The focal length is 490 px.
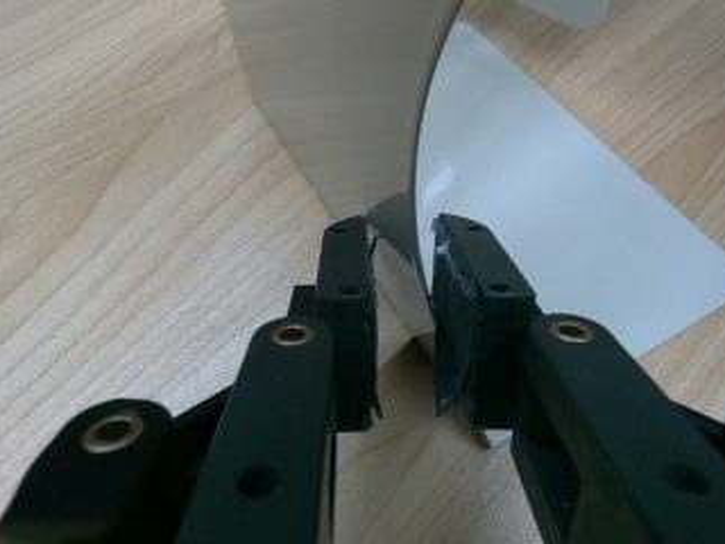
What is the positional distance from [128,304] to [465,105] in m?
0.121

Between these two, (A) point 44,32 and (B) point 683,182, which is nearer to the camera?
(B) point 683,182

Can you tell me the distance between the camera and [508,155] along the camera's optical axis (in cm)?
15.1

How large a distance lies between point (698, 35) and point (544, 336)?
171mm

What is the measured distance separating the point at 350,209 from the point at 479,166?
0.052 metres

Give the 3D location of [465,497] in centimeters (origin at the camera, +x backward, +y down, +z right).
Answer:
(-10.3, 4.7, 2.2)

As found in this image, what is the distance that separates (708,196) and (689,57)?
0.064m

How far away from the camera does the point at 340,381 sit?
0.081 metres

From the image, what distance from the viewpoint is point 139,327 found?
0.128 meters

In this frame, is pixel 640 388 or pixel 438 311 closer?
pixel 640 388

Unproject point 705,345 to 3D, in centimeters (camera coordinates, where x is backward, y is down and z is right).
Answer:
(-11.6, 1.8, 8.2)

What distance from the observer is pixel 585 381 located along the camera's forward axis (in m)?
0.063

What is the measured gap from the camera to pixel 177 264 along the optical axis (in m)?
0.137

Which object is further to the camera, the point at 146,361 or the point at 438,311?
the point at 146,361

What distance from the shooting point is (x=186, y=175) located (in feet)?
0.506

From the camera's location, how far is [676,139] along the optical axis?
0.494ft

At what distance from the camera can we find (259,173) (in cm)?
15.3
